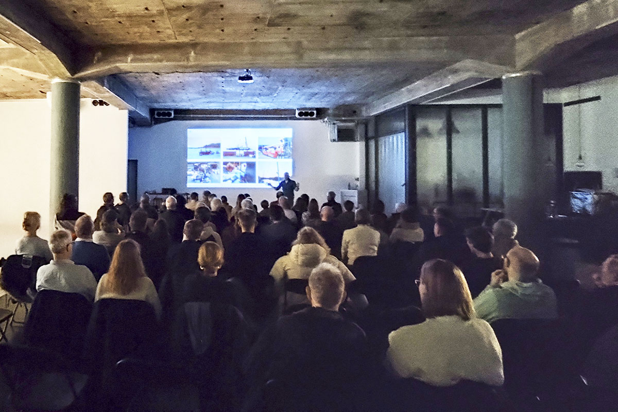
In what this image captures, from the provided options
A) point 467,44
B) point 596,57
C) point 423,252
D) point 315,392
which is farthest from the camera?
point 596,57

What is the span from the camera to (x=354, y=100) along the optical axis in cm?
1116

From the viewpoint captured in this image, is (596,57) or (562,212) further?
(562,212)

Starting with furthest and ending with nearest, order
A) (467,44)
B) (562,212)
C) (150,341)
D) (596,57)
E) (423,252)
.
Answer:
(562,212), (596,57), (467,44), (423,252), (150,341)

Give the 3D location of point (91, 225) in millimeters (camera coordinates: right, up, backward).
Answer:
(-1888, -172, -3924)

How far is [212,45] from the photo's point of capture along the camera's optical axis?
6016 mm

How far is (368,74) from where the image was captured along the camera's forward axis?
327 inches

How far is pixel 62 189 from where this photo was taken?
255 inches

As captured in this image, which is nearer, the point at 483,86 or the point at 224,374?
the point at 224,374

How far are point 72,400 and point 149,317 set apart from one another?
0.57 m

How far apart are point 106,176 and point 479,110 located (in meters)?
8.43

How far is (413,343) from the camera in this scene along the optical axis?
196 cm

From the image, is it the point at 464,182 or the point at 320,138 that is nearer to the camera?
the point at 464,182

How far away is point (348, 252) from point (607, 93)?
24.8 ft

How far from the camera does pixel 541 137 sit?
20.0ft

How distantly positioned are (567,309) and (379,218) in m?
2.52

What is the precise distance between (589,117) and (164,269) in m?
9.37

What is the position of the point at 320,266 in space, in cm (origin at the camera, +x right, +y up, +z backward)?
(6, -32, -241)

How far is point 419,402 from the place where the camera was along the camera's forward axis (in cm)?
187

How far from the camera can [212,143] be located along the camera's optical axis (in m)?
12.4

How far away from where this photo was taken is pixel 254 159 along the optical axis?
12.3 meters

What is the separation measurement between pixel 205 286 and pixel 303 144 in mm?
10305

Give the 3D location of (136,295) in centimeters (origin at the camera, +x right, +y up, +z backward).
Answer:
(-101, -53, -266)
